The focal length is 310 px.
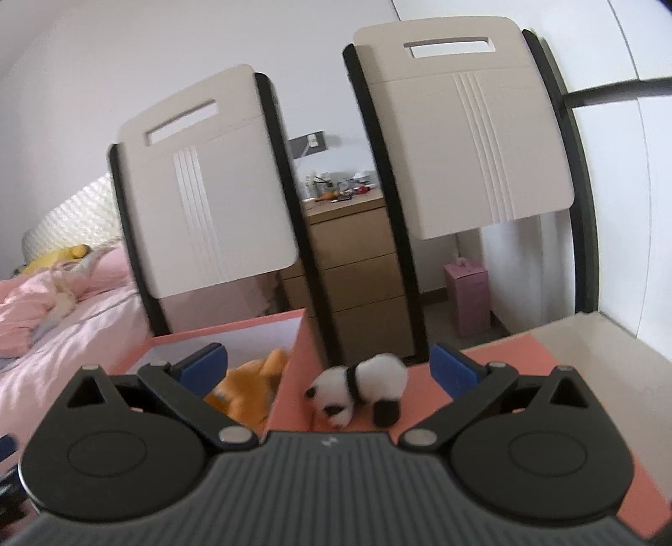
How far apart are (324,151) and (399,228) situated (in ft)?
3.137

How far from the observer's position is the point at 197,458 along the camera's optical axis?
4.6cm

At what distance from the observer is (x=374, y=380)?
0.300 meters

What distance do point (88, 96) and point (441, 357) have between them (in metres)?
2.084

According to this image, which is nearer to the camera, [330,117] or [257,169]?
[257,169]

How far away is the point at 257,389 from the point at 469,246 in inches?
44.87

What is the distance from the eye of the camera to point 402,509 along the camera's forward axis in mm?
37

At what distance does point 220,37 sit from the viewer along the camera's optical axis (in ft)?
3.616

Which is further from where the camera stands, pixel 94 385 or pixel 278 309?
pixel 278 309

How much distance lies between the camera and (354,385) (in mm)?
306

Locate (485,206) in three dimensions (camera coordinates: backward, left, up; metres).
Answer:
(-0.402, -0.225, 0.095)

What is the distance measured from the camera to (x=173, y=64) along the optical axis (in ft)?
3.764

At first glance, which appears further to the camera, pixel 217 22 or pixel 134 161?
pixel 217 22

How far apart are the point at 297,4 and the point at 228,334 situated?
1434 millimetres

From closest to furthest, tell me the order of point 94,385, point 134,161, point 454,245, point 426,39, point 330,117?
point 94,385
point 426,39
point 134,161
point 330,117
point 454,245

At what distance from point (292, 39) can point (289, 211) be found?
115.1 centimetres

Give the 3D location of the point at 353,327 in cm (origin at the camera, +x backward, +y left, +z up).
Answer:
(-100.8, -8.1, -17.6)

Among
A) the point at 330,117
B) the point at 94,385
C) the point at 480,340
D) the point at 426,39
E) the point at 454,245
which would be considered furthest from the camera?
the point at 454,245

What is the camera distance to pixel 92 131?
1.257 m

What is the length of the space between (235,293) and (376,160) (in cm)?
61.0

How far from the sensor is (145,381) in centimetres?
7.0

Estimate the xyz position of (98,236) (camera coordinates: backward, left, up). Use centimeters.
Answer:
(-130.9, 119.3, 18.9)

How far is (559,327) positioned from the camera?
1.314 ft
